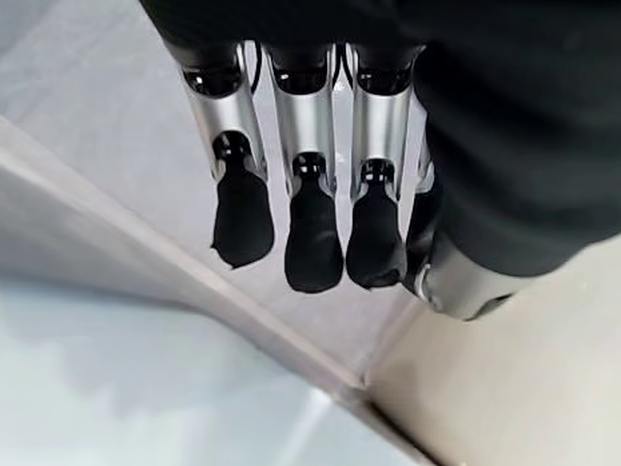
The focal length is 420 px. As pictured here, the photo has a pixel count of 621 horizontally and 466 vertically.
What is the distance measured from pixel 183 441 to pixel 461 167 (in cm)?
6.4

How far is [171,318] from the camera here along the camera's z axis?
0.089 m

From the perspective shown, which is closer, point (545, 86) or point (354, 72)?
point (545, 86)

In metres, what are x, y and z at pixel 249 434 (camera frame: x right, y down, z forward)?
(-0.012, 0.039, 0.081)

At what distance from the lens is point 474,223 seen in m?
0.074

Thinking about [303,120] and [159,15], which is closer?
[159,15]

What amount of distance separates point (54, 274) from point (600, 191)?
95 mm

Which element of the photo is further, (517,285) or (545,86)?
(517,285)

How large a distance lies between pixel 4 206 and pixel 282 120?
8.2 centimetres

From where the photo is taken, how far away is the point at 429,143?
0.073 meters

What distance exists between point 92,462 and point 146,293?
0.155 feet

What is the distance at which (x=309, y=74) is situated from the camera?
4.84 inches

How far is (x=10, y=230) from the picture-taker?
10.2cm

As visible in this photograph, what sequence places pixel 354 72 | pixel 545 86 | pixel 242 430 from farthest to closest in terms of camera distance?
pixel 354 72
pixel 242 430
pixel 545 86

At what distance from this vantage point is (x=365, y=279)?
12.0cm

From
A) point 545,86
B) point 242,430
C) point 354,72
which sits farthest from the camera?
point 354,72

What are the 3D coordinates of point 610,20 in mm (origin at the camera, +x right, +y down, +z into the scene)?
(32, -23, 43)

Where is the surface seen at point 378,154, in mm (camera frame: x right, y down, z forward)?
(22, -25, 134)

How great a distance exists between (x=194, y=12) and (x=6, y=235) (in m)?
0.060

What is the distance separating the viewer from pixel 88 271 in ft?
0.328

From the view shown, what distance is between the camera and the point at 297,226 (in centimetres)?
13.1

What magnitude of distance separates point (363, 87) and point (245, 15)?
51mm

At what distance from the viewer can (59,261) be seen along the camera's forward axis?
9.7 centimetres
